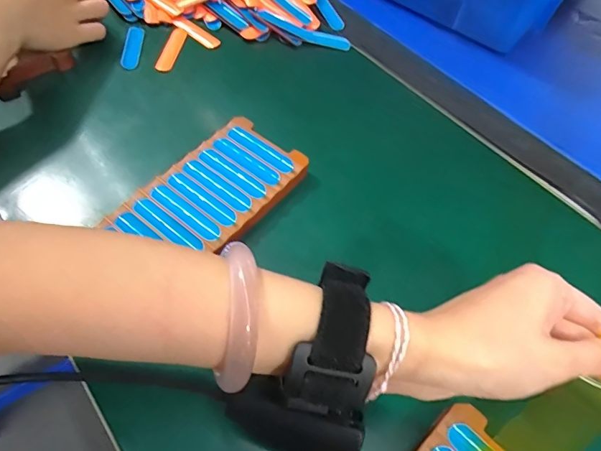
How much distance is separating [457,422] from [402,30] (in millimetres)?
383

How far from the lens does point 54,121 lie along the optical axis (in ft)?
1.184

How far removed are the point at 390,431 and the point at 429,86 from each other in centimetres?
30.1

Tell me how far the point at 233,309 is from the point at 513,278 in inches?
5.29

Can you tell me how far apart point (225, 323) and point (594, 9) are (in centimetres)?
55.7

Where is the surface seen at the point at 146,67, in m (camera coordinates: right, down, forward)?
(-0.146, -0.150, 0.406)

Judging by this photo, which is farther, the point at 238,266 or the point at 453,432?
the point at 453,432

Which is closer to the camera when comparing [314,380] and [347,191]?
[314,380]

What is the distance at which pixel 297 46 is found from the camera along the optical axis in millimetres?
436

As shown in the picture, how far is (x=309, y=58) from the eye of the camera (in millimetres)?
428

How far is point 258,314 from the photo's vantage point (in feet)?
0.603

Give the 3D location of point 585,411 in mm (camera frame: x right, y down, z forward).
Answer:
(139, 91, 226)

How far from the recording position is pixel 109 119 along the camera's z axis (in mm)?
373

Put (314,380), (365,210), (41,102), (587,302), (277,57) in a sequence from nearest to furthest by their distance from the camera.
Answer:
(314,380) < (587,302) < (365,210) < (41,102) < (277,57)

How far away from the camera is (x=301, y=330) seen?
186mm

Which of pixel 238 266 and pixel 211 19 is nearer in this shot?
pixel 238 266

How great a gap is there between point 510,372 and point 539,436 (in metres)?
0.068

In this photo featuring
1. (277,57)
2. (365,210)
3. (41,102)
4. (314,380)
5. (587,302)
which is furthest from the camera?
(277,57)

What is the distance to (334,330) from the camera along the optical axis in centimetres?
18.4

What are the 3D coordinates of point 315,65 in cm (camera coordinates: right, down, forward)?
(1.4, -15.3, 42.2)

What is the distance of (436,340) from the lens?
18.9 centimetres

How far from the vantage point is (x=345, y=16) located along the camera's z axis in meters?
0.466

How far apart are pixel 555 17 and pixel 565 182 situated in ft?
0.828
